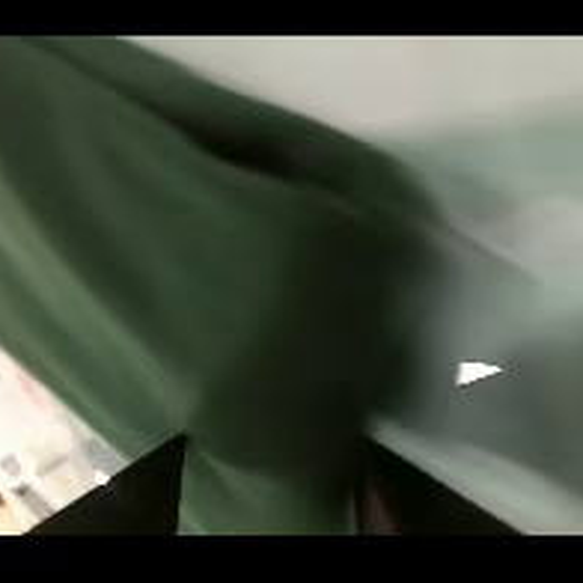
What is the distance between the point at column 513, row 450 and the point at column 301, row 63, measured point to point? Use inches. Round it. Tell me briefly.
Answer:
That's roughly 4 inches.
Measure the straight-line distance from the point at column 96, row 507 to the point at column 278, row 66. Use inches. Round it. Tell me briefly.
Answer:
Close to 4 inches.
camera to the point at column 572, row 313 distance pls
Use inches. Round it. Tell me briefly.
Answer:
Roughly 5 inches from the viewpoint.
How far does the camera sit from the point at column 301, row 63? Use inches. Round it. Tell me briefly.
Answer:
It's roughly 5 inches from the lens.
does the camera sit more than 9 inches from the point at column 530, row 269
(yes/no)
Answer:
No
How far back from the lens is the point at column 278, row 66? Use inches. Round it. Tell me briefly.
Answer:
Looks like 6 inches.
